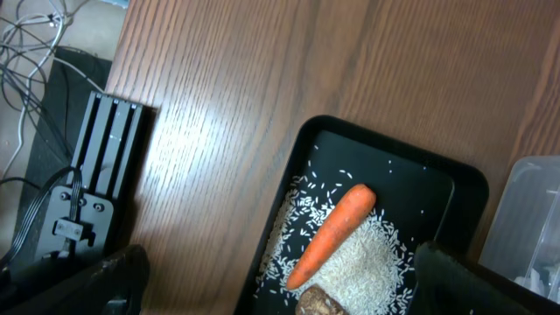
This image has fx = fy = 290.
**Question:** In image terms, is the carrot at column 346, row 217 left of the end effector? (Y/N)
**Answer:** N

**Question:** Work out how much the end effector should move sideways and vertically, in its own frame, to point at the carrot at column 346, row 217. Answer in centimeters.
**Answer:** right 6.4 cm; down 10.4 cm

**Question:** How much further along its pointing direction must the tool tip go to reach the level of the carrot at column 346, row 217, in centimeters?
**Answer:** 15.6 cm

